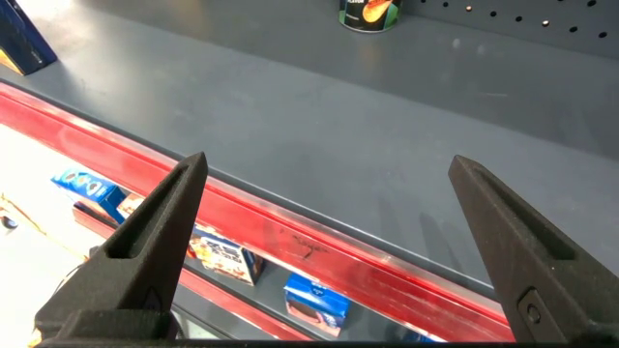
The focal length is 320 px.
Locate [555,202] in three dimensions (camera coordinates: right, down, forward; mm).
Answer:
(147, 17, 186)

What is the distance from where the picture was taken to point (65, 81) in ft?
0.891

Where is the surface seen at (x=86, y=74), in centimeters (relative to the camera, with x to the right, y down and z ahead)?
(-19.6, -8.7, 27.7)

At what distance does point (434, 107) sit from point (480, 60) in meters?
0.088

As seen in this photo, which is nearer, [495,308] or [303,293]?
[495,308]

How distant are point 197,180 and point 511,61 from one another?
0.293 meters

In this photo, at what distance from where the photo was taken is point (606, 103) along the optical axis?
0.761 ft

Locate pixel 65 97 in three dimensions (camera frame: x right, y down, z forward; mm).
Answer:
(-201, -63, 260)

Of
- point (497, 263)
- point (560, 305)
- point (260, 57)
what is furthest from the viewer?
point (260, 57)

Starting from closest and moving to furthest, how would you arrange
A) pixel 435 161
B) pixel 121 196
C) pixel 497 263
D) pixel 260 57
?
pixel 497 263, pixel 435 161, pixel 260 57, pixel 121 196

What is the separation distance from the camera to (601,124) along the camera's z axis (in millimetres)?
221

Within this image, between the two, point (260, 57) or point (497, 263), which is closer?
point (497, 263)

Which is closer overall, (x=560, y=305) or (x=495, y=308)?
(x=560, y=305)

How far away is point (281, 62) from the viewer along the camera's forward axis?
0.275 meters

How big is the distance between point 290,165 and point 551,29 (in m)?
0.279

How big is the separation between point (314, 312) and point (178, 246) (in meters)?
0.349

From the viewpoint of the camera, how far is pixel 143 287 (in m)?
0.072

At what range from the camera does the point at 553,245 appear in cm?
8.1

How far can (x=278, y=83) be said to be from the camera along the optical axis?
259 mm

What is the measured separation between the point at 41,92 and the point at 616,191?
0.425 metres

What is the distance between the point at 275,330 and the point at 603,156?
0.454 m

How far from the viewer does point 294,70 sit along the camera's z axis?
268 millimetres

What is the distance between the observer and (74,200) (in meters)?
0.582
